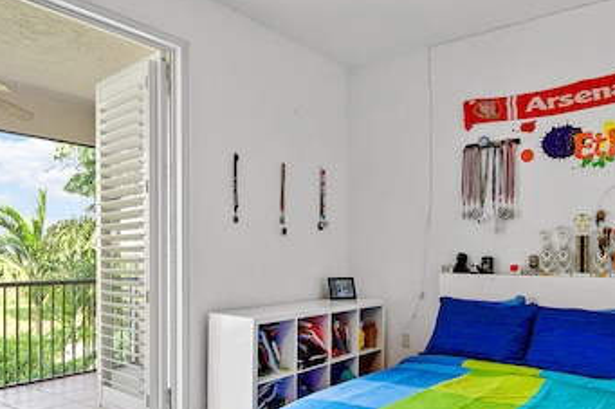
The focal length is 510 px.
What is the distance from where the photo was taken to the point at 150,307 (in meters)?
3.08

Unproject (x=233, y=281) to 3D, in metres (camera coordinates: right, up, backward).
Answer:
(-0.49, -0.53, -3.41)

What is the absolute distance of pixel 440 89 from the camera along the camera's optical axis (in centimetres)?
396

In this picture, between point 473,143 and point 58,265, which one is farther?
point 58,265

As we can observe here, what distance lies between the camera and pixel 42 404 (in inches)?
151

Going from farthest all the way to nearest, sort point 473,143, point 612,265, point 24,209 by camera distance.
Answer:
point 24,209 → point 473,143 → point 612,265

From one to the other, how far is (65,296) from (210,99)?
295cm

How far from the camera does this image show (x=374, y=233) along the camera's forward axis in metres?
4.21

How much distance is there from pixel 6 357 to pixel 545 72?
4.95m

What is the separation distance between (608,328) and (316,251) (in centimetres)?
215

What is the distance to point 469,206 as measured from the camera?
3.69 meters

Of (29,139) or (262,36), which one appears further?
(29,139)

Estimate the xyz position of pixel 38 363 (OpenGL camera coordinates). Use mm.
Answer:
(-2492, -1495, -4782)

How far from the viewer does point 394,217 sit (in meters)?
4.11

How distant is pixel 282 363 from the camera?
3.17 metres

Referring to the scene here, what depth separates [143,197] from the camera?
3277 millimetres

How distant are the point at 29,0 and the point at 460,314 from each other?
9.45 feet

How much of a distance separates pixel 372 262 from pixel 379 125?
3.72 ft

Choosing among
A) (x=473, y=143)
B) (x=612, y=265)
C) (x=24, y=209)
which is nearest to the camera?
(x=612, y=265)

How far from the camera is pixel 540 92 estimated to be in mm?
3442

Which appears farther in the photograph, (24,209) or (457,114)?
(24,209)

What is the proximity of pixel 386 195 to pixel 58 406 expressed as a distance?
298cm

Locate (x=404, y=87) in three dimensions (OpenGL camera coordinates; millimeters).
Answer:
(788, 918, -4163)
